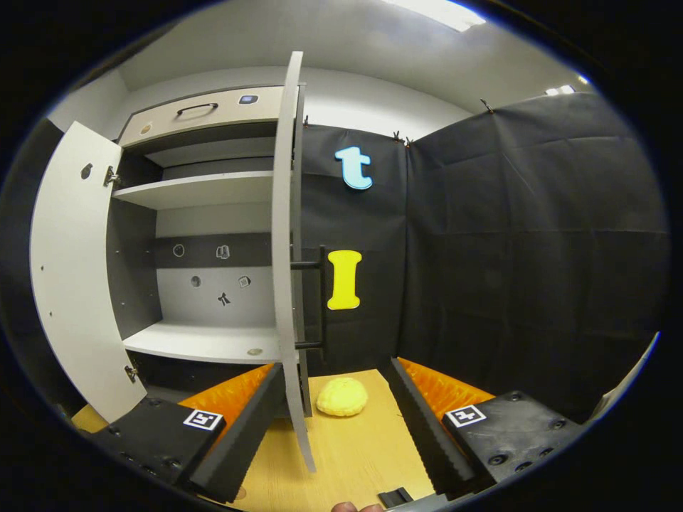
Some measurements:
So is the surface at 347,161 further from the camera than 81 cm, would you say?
yes
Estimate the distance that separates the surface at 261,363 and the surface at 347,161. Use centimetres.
around 109.0 cm
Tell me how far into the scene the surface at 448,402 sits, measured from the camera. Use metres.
around 0.077 m
